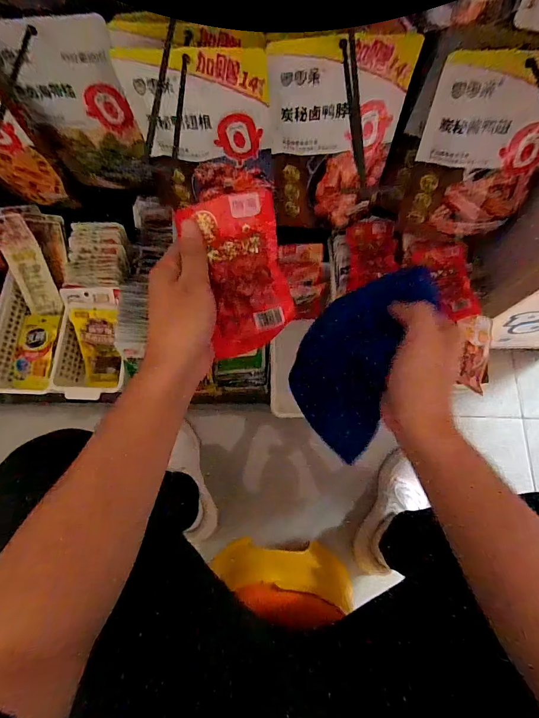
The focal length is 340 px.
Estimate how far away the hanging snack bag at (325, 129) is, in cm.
46.5
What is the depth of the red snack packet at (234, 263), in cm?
29.6
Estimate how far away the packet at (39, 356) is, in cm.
63.8
